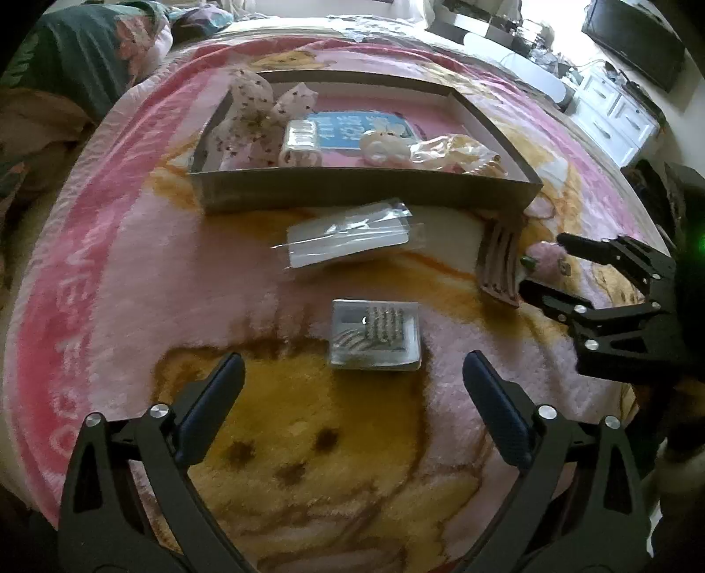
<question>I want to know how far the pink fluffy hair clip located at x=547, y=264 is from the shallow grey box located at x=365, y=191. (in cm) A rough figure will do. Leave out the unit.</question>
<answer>14</answer>
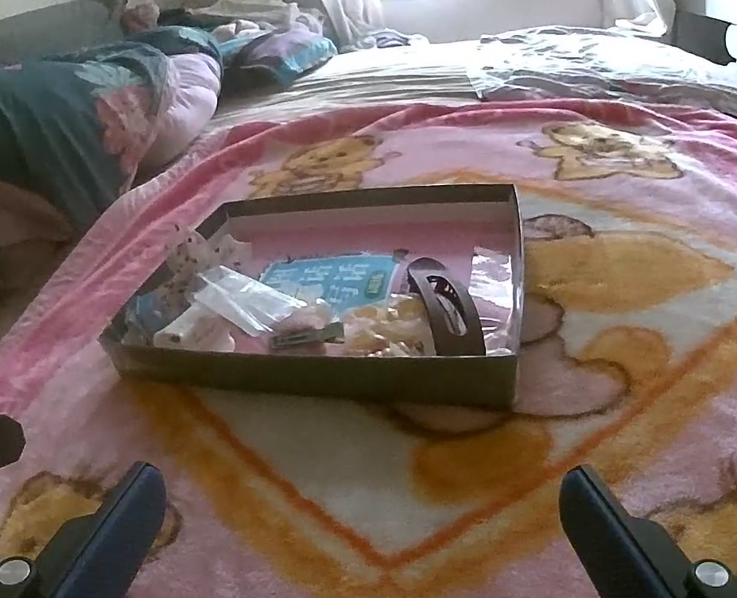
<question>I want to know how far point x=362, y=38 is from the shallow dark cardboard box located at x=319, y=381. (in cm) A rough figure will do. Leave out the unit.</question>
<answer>254</answer>
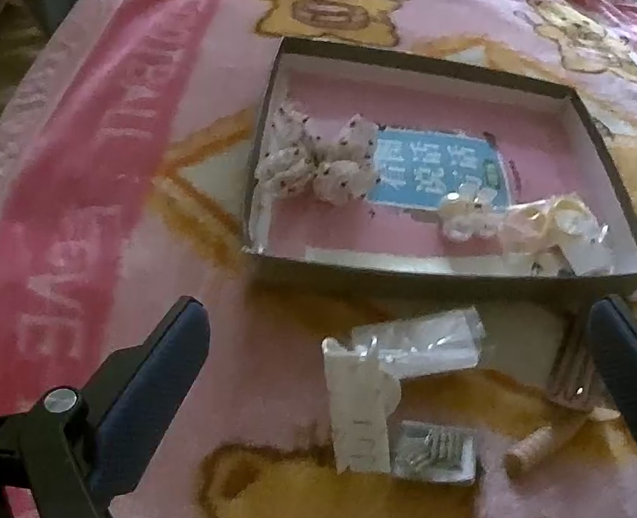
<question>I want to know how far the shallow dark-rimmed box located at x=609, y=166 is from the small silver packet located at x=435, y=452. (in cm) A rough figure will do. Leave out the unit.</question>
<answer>30</answer>
